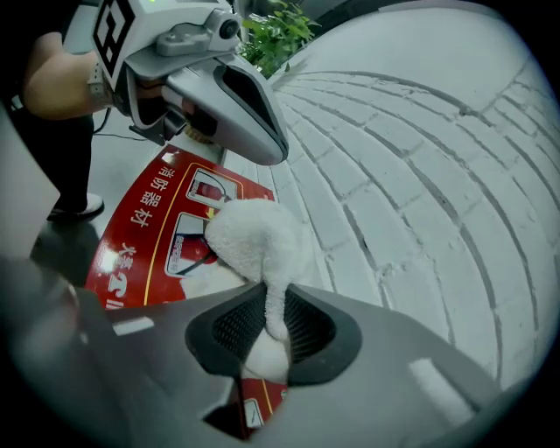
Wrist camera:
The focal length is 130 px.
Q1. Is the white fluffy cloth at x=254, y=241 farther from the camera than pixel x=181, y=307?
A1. yes

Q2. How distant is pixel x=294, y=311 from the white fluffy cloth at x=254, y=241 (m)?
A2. 0.064 meters

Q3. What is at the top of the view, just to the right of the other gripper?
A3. A leafy green plant

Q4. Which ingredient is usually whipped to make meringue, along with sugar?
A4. Egg whites

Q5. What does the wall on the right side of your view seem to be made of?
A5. It looks like brick painted white.

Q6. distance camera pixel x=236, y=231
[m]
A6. 0.110 meters

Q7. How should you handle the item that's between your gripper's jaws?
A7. Keep a gentle but steady grip on the cloth so that it doesn't slip out, and avoid yanking it.

